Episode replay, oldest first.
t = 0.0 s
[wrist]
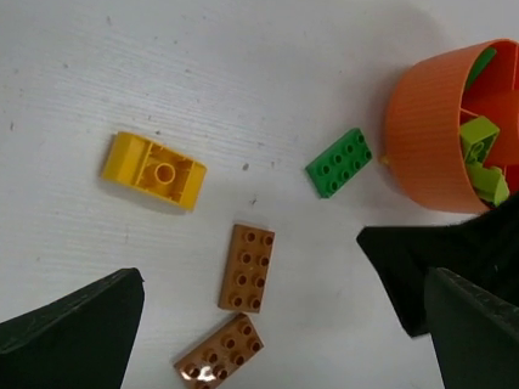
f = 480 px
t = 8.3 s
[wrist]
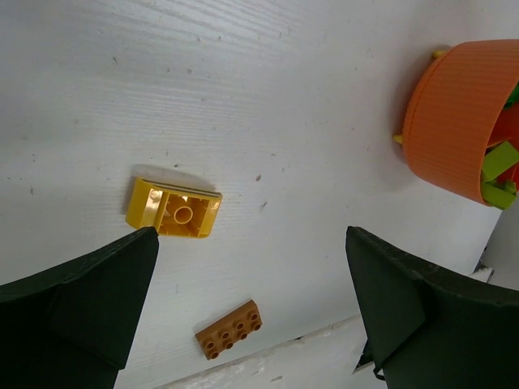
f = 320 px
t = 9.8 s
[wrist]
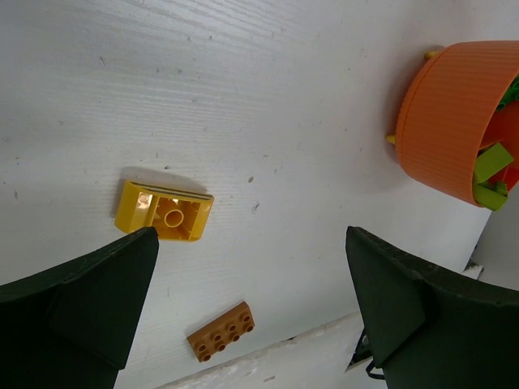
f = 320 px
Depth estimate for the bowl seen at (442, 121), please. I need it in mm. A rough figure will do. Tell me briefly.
About 270 mm.
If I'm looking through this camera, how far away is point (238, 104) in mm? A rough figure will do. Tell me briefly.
Point (238, 104) sits about 227 mm away.
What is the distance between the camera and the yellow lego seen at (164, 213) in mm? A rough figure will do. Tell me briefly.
Roughly 206 mm.
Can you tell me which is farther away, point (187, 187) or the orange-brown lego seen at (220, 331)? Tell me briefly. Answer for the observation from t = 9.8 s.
I'd go with the orange-brown lego seen at (220, 331).
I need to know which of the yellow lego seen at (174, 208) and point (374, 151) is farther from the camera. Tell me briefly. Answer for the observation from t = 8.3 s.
Point (374, 151) is further.
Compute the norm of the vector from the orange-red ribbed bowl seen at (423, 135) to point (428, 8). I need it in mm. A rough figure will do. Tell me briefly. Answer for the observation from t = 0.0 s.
It comes to 172 mm.
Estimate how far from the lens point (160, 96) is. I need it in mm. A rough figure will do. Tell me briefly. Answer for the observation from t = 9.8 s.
Somewhere near 196 mm.
